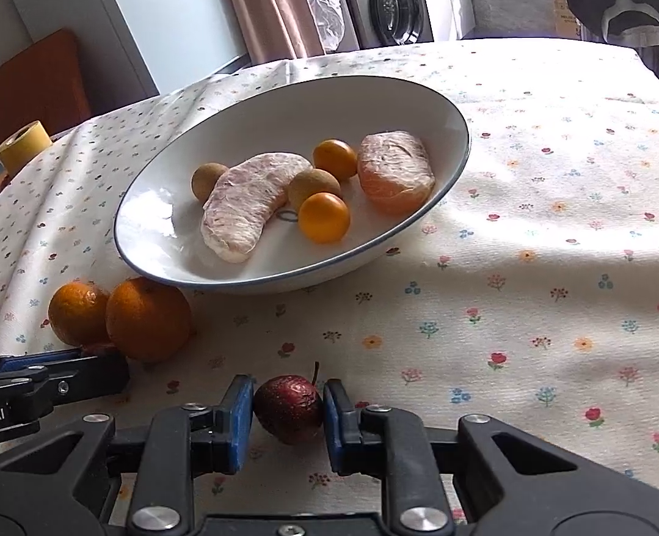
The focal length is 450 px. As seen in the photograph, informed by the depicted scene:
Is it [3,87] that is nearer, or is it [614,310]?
[614,310]

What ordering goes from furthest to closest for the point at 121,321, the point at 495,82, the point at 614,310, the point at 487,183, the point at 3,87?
the point at 3,87
the point at 495,82
the point at 487,183
the point at 121,321
the point at 614,310

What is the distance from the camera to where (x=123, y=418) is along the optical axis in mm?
190

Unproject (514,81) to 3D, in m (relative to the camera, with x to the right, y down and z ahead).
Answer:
(0.157, -0.155, 0.336)

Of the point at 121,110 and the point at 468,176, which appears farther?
the point at 121,110

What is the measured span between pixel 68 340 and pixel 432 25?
2.248m

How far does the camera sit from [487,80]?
347mm

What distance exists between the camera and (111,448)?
80mm

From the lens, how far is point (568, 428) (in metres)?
0.140

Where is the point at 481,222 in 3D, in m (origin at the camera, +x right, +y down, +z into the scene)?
(0.079, -0.024, 0.226)

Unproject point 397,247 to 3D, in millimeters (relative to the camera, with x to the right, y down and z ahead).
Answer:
(34, -10, 225)

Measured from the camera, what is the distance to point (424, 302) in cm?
19.9

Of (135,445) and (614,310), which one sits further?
(614,310)

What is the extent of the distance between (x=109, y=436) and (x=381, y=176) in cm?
18.1

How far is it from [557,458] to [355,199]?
19.7cm

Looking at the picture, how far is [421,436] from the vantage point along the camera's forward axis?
0.278ft

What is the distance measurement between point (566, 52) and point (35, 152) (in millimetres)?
653

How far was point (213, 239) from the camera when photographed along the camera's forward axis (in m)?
0.236

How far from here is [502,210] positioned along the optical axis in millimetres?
230

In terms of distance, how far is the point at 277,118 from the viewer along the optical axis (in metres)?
0.321

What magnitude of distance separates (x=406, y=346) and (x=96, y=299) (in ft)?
0.522

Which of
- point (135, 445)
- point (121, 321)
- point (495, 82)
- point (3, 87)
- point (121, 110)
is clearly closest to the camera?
point (135, 445)

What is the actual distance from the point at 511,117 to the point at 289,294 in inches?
8.08
